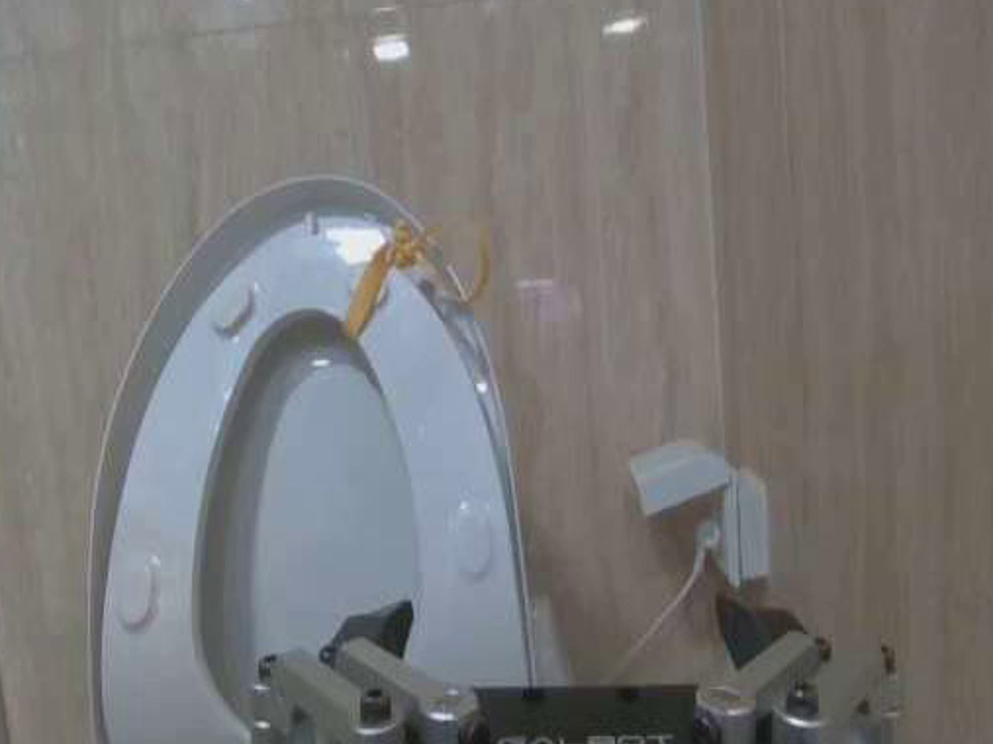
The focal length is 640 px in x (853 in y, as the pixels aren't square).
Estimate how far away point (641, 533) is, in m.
0.89
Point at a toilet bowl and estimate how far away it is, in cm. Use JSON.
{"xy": [298, 478], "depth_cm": 62.3}
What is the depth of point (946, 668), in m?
0.48
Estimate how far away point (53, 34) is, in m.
0.83
